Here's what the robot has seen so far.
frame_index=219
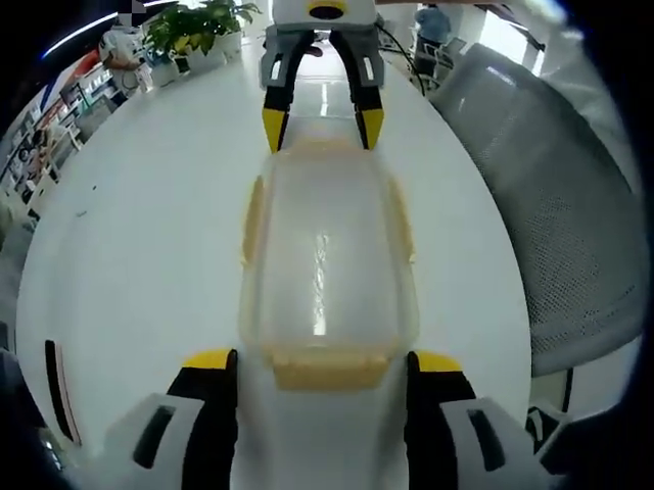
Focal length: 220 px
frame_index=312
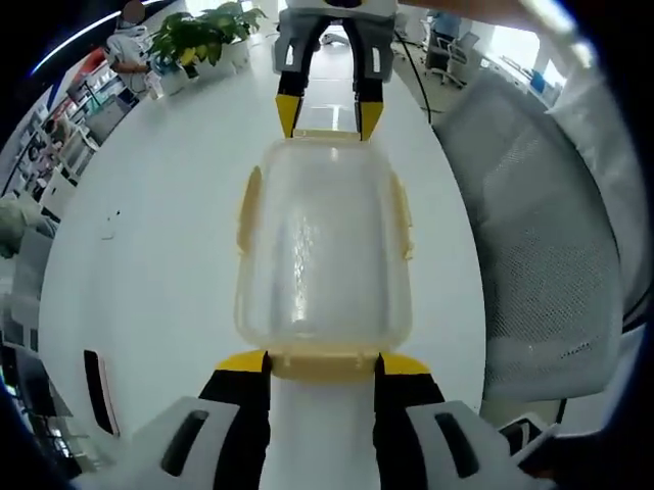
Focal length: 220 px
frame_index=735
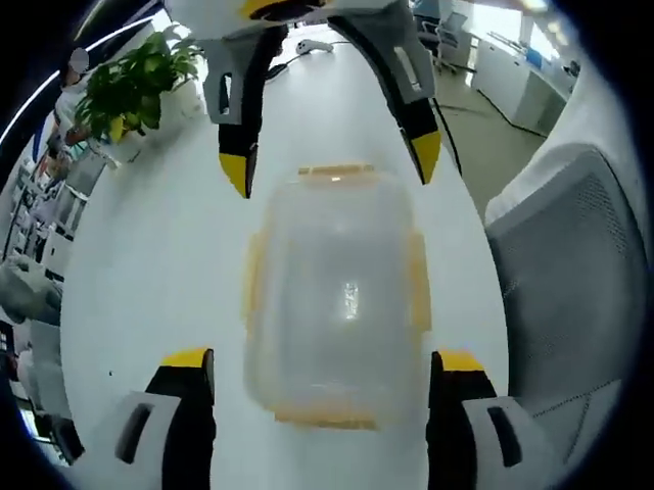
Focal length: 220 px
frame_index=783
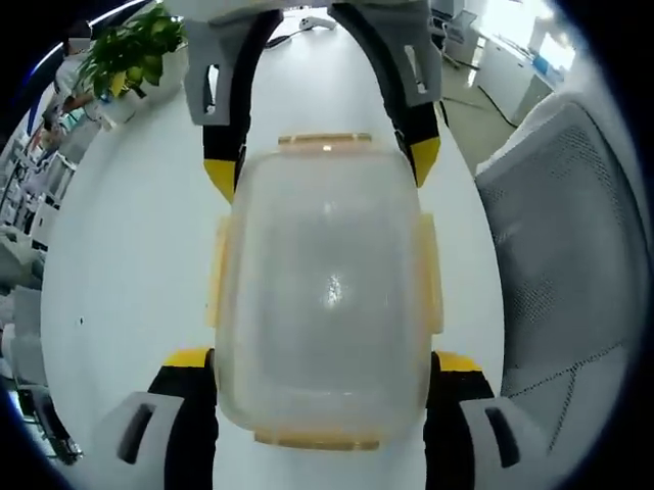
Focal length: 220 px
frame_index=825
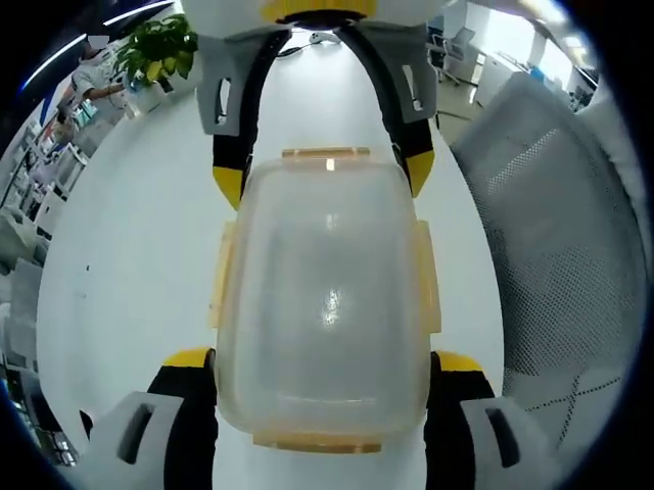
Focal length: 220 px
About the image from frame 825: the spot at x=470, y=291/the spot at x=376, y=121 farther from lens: spot at x=376, y=121
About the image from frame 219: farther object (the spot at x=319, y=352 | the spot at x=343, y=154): spot at x=343, y=154
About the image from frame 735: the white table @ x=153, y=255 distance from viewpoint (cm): 26.0
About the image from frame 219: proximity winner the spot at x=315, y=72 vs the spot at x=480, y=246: spot at x=480, y=246
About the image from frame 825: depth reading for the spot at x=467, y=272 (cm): 17.2
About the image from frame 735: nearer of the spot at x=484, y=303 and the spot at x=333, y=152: spot at x=484, y=303
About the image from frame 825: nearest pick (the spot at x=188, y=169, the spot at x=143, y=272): spot at x=143, y=272
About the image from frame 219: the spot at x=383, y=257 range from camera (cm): 14.8
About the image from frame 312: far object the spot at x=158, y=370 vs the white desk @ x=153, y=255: white desk @ x=153, y=255
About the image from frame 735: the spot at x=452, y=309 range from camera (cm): 17.1
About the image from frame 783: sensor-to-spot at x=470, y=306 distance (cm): 15.4
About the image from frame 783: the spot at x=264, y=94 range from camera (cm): 26.9
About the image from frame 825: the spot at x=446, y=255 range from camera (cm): 18.0
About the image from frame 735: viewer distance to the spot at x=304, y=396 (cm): 16.5
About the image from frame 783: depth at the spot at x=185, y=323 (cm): 16.8
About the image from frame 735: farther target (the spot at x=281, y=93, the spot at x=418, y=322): spot at x=281, y=93
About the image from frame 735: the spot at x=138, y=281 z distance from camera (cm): 25.0
